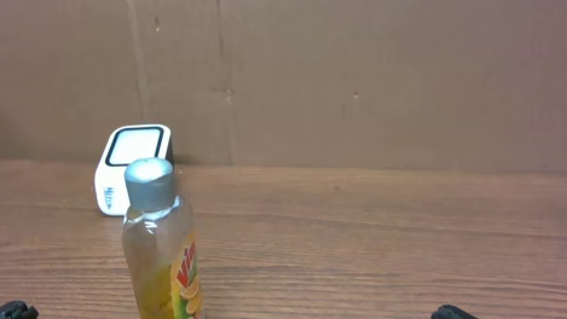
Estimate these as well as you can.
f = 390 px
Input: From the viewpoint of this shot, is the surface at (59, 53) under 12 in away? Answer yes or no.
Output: No
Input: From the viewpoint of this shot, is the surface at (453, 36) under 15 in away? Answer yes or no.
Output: No
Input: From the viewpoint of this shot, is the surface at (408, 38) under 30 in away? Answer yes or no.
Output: Yes
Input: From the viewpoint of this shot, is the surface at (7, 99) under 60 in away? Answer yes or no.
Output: Yes
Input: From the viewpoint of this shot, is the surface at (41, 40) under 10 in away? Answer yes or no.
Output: No
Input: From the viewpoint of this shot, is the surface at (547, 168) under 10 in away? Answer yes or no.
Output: No
